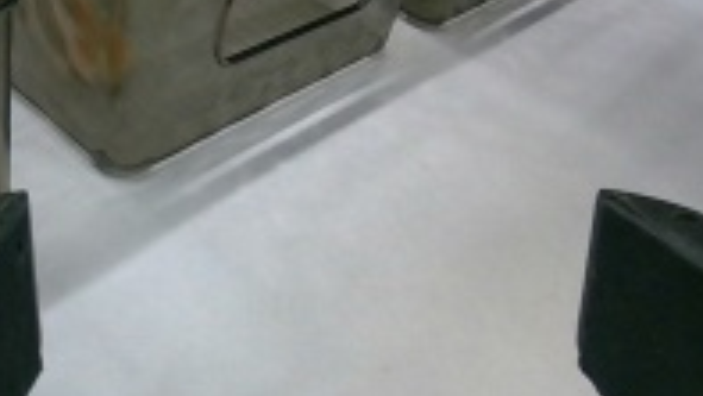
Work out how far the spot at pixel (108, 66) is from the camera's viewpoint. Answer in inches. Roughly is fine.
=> ~8 in.
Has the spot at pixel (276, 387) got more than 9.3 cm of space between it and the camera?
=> Yes.
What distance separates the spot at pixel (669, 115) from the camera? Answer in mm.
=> ~359 mm.
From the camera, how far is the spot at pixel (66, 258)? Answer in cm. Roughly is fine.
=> ~21 cm.
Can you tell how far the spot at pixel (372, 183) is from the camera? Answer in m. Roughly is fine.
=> ~0.27 m.
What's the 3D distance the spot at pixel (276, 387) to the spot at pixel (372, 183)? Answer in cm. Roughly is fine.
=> ~9 cm.
